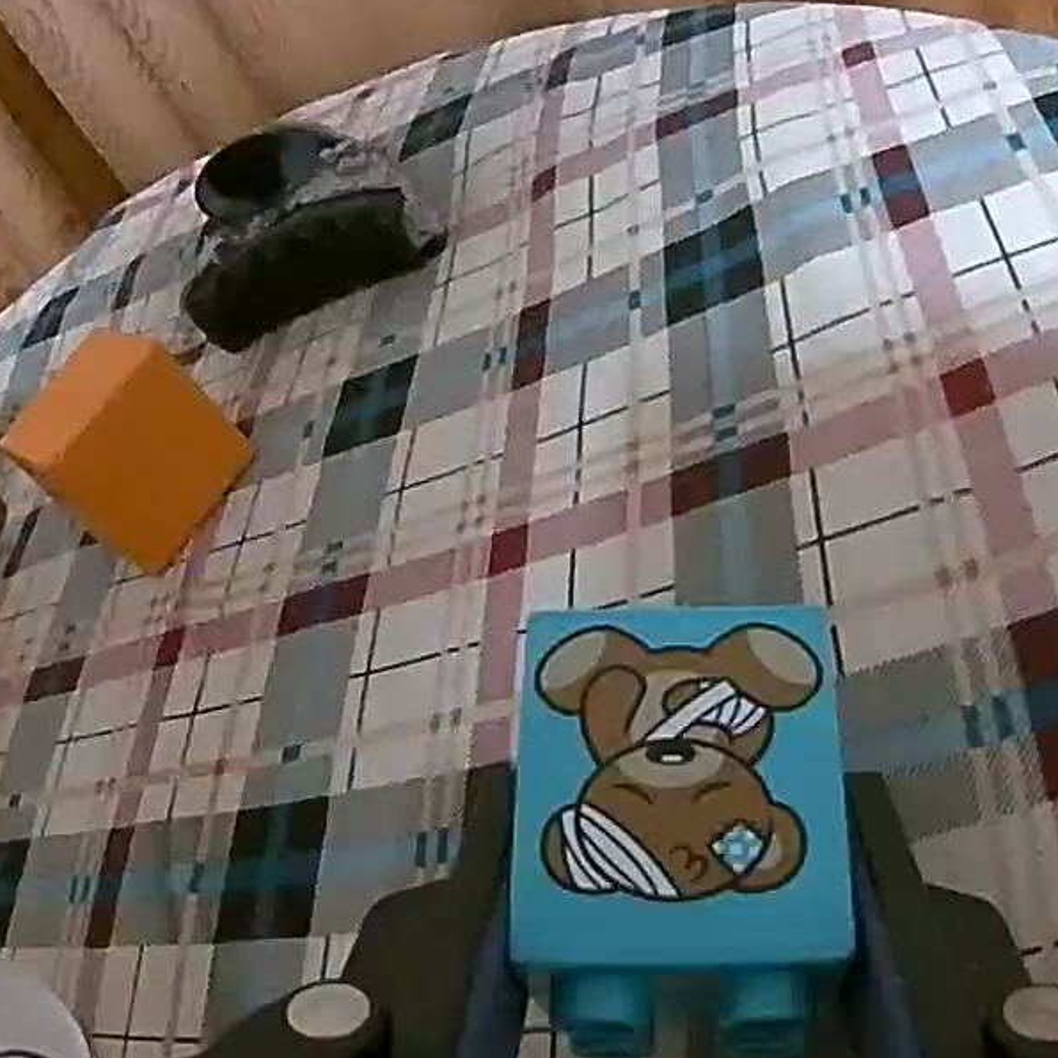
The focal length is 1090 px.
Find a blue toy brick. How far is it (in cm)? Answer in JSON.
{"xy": [677, 810], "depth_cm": 10.1}
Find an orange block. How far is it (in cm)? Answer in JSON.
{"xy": [123, 444], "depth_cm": 21.4}
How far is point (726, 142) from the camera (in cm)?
22.7
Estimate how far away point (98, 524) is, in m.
0.21
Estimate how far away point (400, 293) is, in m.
0.26
